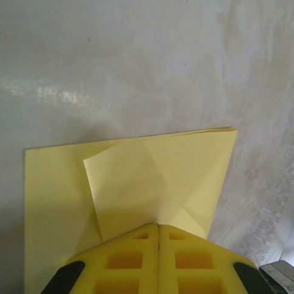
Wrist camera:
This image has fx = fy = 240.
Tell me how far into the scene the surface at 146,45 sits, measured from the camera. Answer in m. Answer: 0.063
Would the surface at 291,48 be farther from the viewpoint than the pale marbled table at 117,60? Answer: yes
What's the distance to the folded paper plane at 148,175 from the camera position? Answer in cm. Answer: 8.1
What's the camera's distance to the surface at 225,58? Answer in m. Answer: 0.094
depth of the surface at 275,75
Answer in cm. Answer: 14.2
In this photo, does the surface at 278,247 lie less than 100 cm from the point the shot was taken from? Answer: yes
